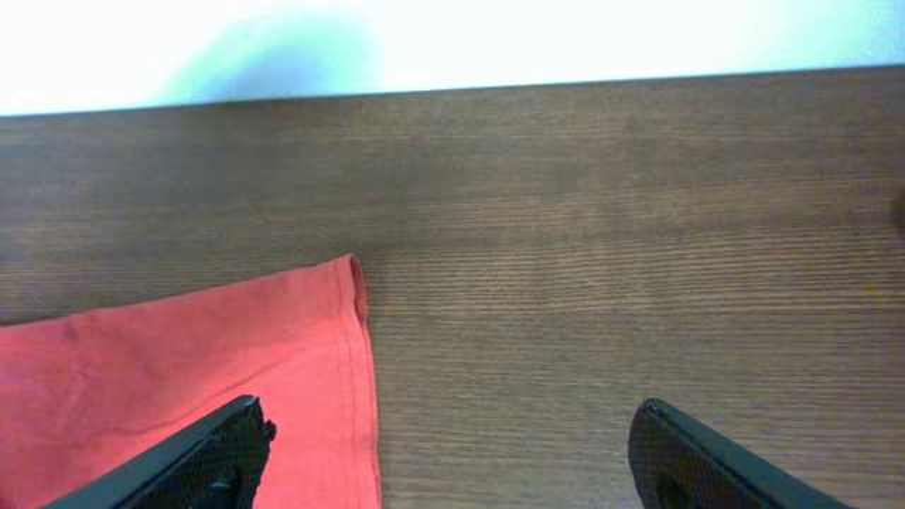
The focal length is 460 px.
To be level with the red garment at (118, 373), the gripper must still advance 13 cm.
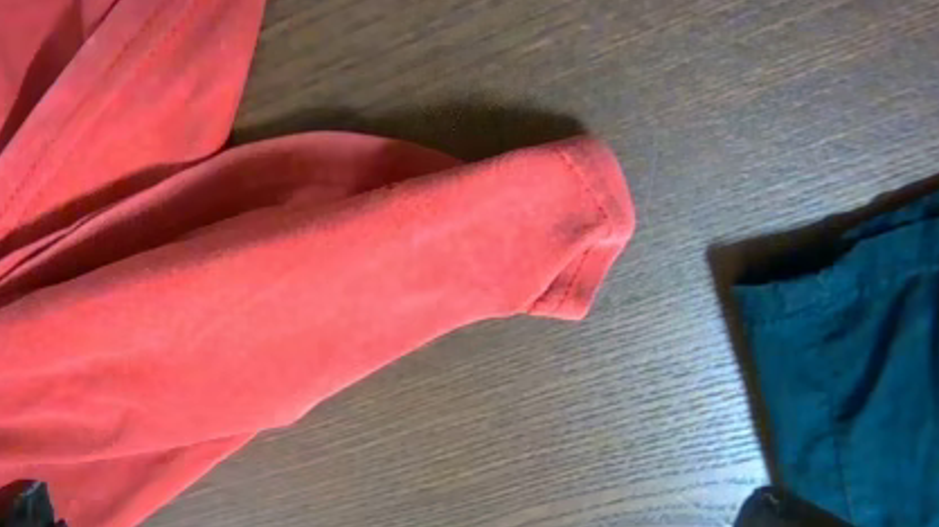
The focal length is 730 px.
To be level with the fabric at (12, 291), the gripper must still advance 13 cm.
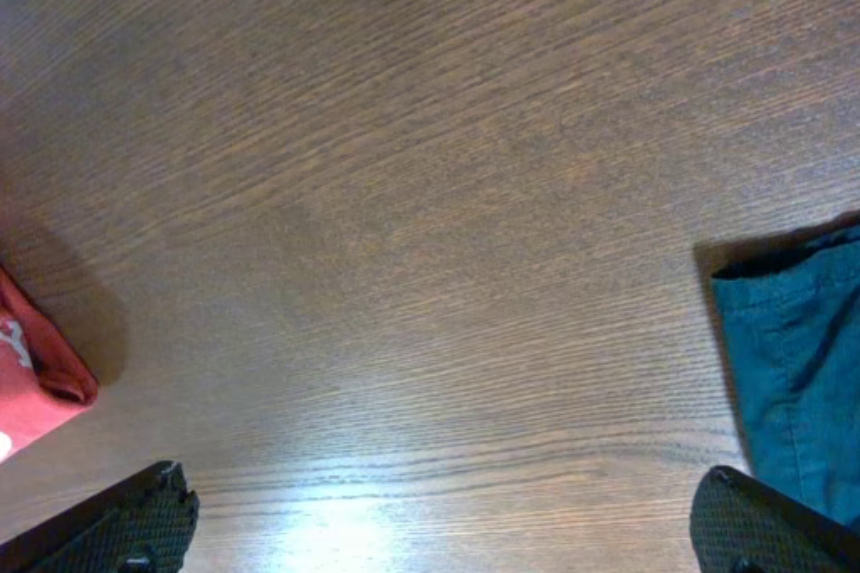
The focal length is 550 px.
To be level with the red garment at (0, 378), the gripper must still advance 19 cm.
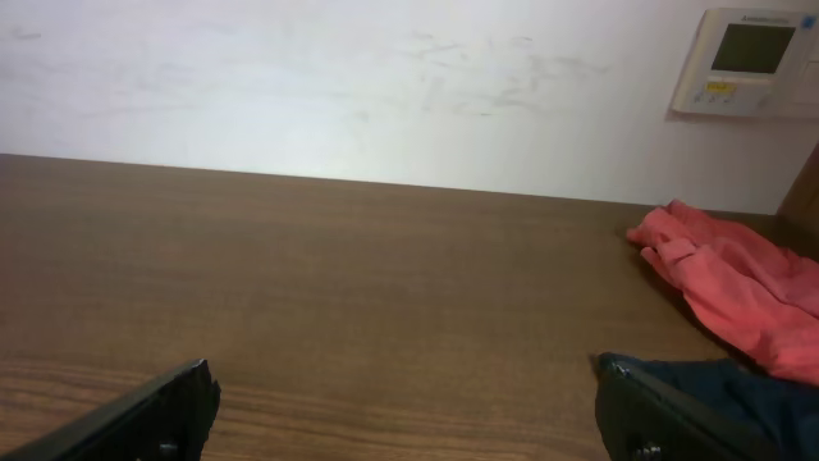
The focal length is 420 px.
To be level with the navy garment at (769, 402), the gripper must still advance 14 cm.
